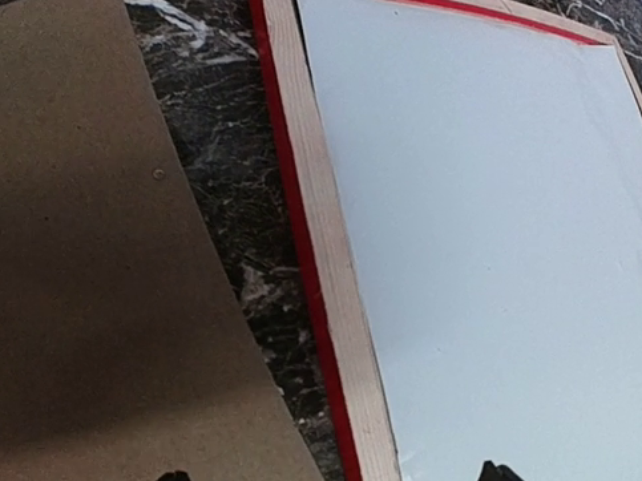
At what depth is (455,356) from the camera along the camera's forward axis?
0.683 ft

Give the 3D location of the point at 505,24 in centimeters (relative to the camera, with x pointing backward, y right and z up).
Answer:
(-28.2, 13.0, 15.4)

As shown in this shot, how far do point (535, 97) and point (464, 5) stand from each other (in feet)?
0.255

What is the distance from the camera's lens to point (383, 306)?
0.198m

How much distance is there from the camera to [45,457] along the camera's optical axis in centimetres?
13.6

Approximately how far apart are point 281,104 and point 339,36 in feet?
0.209

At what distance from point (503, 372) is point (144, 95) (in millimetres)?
220

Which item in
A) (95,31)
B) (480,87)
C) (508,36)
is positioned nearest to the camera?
(95,31)

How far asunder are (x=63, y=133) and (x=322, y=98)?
119 mm

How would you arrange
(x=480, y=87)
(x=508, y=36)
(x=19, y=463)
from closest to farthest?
(x=19, y=463) → (x=480, y=87) → (x=508, y=36)

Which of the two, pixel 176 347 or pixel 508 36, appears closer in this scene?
pixel 176 347

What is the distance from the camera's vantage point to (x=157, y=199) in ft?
0.577

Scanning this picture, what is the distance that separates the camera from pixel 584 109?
0.295m

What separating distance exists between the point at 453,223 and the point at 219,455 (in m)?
0.156

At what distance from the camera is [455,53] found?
0.844ft

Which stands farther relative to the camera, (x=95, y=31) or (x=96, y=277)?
(x=95, y=31)

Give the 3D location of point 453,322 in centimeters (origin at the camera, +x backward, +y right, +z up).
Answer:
(-21.2, 6.4, -3.9)

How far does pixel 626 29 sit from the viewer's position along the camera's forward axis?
0.394 m

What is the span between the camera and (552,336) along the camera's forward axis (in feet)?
0.772

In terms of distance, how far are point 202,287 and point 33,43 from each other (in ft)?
0.468

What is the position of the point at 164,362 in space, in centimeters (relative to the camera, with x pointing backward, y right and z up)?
(-16.3, -6.0, -4.6)

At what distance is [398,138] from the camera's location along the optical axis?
228 millimetres

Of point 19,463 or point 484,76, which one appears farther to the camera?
point 484,76
